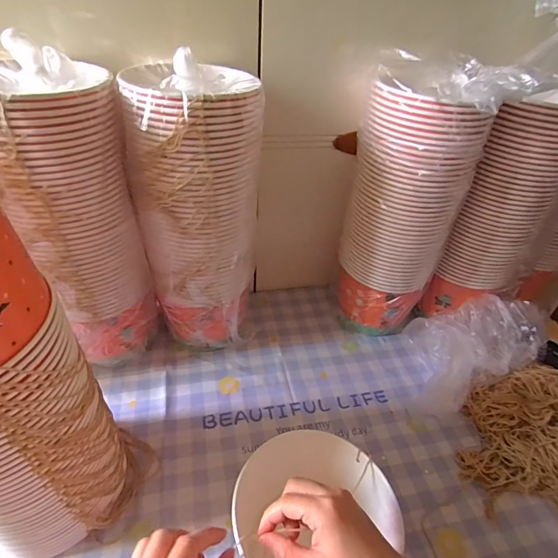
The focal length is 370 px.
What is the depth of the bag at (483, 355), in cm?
64.2
